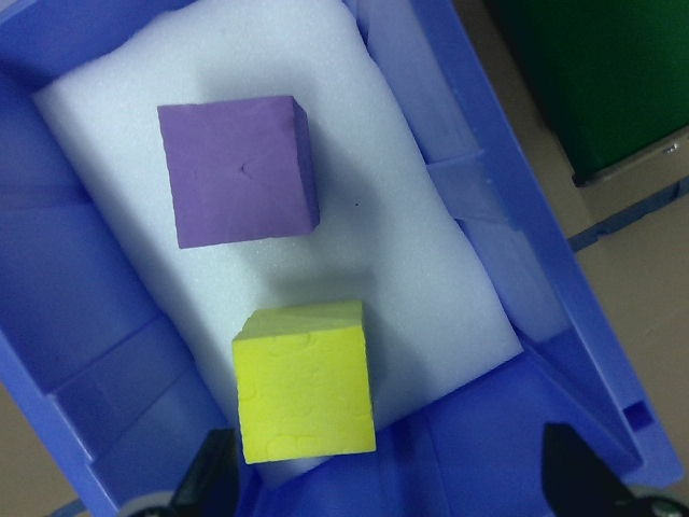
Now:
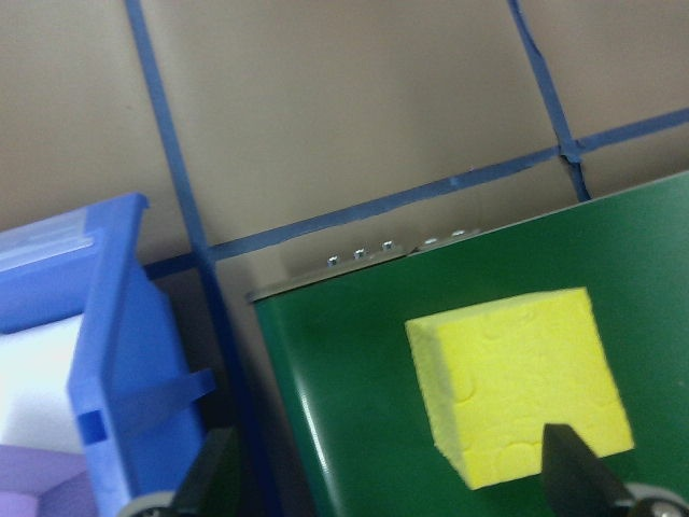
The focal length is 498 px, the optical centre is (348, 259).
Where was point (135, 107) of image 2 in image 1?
out of view
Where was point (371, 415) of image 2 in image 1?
out of view
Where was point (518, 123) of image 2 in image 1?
out of view
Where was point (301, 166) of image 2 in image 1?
out of view
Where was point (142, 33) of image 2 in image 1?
out of view
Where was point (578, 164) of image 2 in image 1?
out of view
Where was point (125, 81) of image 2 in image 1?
out of view
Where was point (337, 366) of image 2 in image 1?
out of view
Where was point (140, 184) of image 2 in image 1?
out of view
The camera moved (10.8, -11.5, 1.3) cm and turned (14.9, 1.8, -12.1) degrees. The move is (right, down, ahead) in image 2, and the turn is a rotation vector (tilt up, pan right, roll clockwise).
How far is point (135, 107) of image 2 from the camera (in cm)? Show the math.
Same point in image 1: out of view, so can't triangulate
Estimated depth: about 31.8 cm
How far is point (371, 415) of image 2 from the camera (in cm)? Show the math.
Same point in image 1: out of view, so can't triangulate
Estimated depth: about 22.9 cm
